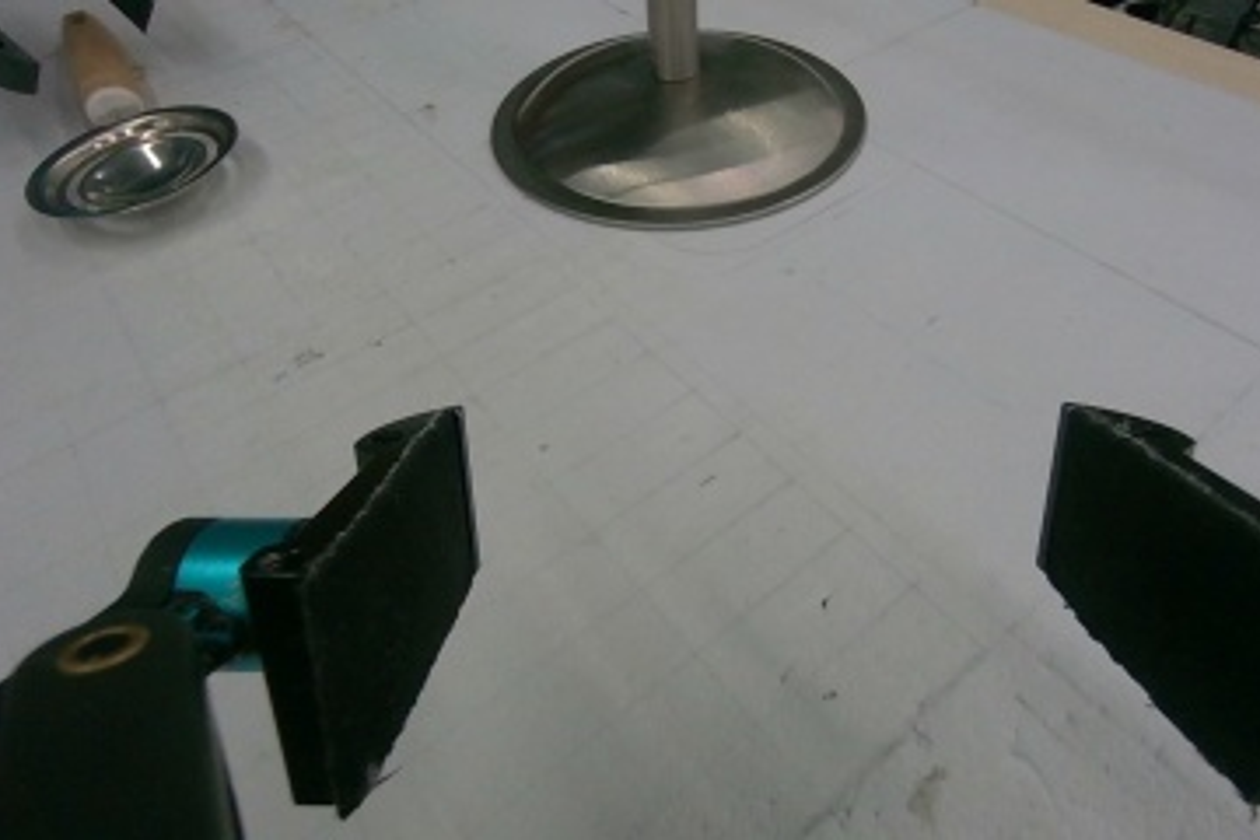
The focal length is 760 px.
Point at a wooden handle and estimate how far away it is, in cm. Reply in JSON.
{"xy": [110, 82], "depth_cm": 31.5}
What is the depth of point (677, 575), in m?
0.176
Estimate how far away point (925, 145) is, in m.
0.287
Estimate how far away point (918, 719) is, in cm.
15.3
